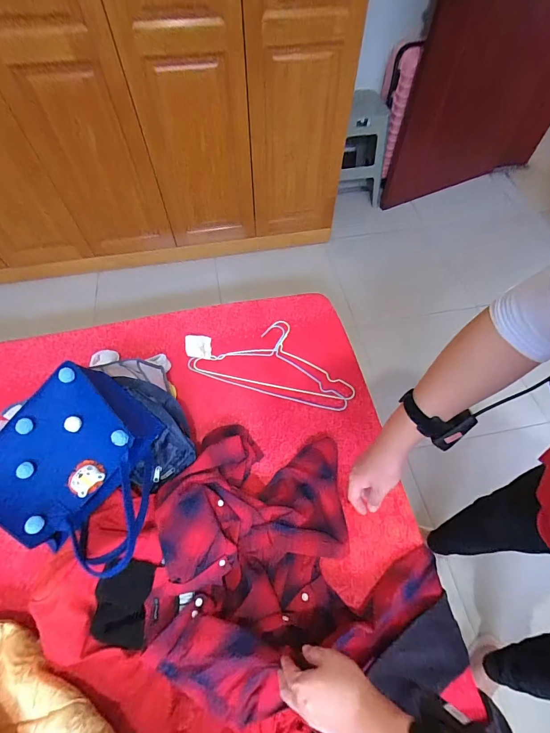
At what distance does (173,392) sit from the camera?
3.021 feet

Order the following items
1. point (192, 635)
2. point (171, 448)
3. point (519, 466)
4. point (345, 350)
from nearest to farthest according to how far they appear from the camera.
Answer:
point (192, 635)
point (171, 448)
point (345, 350)
point (519, 466)

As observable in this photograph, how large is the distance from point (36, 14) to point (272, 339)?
1129mm

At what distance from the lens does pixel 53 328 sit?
1.819 metres

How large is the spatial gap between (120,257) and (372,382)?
4.724 feet

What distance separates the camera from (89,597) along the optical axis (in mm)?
625

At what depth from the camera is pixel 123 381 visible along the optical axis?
2.498 ft

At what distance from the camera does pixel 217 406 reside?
3.006ft

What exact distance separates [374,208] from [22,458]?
2.489 m

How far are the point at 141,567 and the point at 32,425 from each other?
33.1 cm

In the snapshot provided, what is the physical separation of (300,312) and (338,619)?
0.757 m

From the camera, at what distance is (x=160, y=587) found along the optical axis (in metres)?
0.641

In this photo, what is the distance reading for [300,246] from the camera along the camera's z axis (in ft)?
6.711

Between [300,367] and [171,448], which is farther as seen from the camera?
[300,367]

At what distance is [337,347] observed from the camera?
101.5cm

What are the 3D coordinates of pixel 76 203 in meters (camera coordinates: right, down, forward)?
(-0.874, -0.717, 1.537)

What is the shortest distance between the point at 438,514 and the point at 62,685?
1132 mm

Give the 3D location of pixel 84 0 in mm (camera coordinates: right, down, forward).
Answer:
(-525, -1008, 962)

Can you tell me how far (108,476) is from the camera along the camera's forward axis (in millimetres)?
670

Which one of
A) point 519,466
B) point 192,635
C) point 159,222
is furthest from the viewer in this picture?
point 159,222

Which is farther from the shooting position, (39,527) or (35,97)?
(35,97)

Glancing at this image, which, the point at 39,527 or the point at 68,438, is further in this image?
the point at 68,438

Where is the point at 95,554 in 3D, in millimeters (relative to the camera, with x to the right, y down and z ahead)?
(-300, 314, 585)
